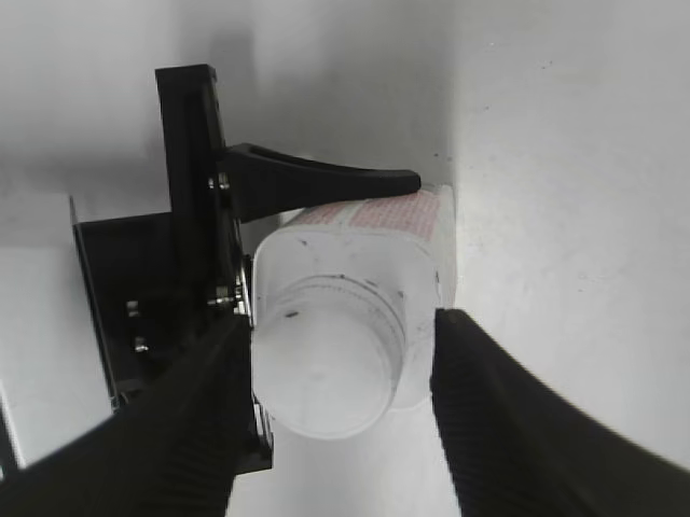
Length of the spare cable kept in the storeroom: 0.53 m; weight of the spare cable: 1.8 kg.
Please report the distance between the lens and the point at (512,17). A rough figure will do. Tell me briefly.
Around 202 mm.
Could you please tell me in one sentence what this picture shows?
A white bottle-like container with a smooth lid and a patch of pinkish markings sits beside some black mechanical parts on a pale grey surface, with two blurry dark gripper fingers in the foreground.
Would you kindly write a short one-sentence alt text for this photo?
A white capped container next to black mechanical parts on a pale surface.
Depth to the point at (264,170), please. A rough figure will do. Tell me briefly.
It's about 177 mm away.
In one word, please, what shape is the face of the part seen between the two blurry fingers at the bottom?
Round
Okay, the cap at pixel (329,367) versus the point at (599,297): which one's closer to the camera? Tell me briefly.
The cap at pixel (329,367), it seems.
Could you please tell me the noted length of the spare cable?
0.53 m
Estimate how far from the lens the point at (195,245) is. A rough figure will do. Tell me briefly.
Estimated at 176 mm.
